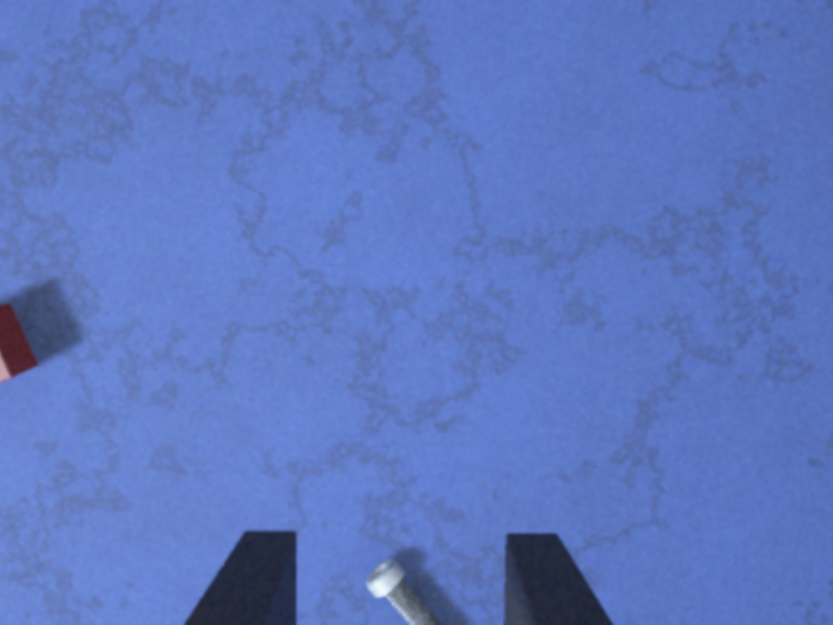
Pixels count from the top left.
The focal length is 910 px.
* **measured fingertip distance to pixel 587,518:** 27.1 centimeters
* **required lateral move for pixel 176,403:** left
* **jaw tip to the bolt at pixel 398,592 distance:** 26.1 centimeters
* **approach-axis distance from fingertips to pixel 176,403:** 25.2 centimeters
